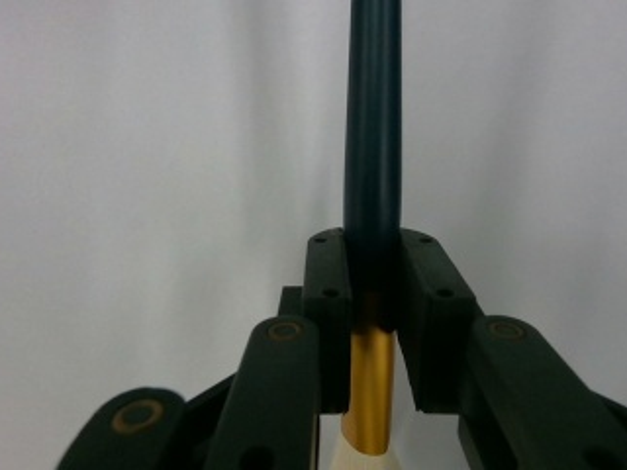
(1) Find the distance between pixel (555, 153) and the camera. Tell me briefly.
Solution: The depth of pixel (555, 153) is 133 millimeters.
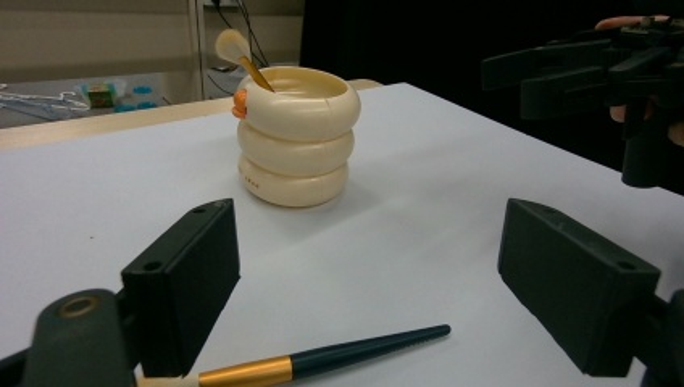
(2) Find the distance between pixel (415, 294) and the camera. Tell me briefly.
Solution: The depth of pixel (415, 294) is 249 millimeters.
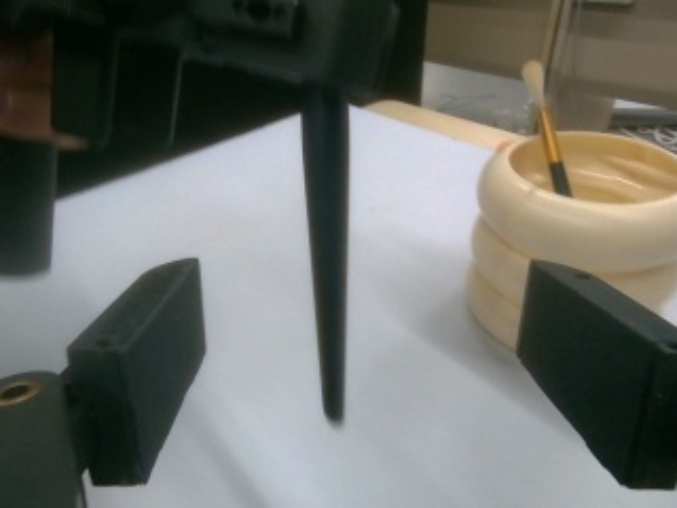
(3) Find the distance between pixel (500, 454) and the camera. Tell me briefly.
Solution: The depth of pixel (500, 454) is 216 millimeters.
